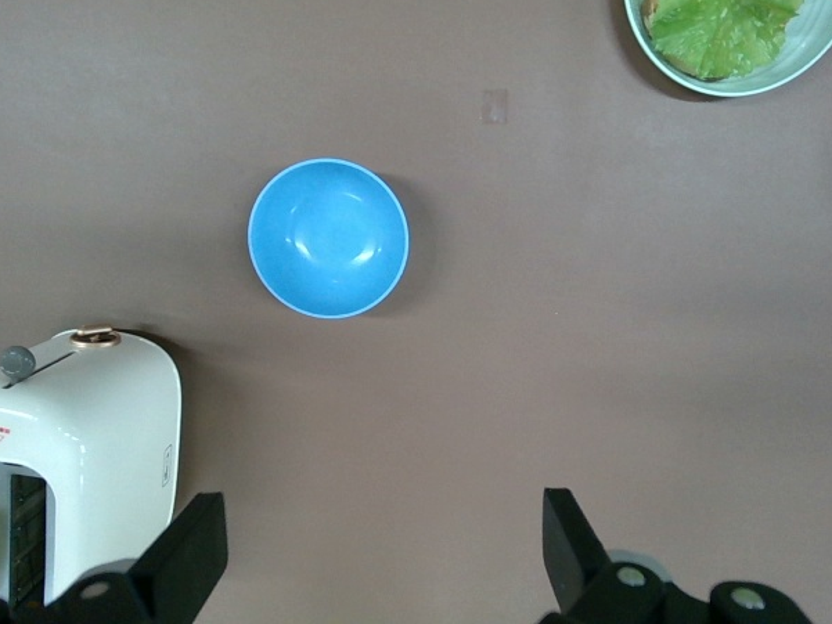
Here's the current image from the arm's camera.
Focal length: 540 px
[request] Which way should the white toaster slide to reach the nearer side edge of the photo, left or right?
[reply] left
[request] To move the white toaster away from the middle of the image, do I slide it left or right?
[reply] left
